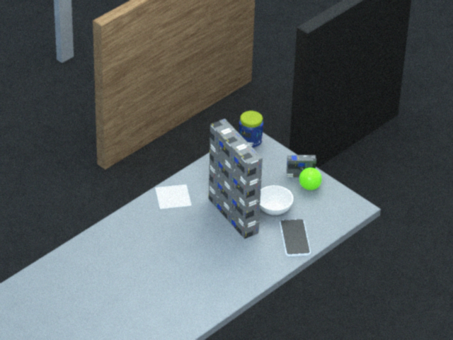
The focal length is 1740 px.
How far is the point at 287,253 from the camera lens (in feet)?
17.325

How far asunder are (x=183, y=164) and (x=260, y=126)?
1.335m

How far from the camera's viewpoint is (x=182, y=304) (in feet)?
16.792

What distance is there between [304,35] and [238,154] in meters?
1.328

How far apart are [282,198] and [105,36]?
51.95 inches

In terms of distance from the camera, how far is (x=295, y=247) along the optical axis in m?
5.300

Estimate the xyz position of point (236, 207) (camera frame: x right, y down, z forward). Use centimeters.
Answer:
(3.1, 11.6, 530.6)

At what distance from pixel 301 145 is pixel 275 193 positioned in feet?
4.227

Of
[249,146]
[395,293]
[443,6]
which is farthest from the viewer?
[443,6]

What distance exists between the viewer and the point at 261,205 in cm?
538.3

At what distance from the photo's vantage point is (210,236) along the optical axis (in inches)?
210.18

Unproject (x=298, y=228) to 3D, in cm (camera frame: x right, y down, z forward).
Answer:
(22.2, 18.0, 536.5)

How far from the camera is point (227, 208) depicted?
536.7 centimetres

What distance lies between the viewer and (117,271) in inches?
205.28

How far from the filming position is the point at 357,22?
6589 mm

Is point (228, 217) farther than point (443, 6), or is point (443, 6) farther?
point (443, 6)

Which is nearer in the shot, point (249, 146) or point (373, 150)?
point (249, 146)
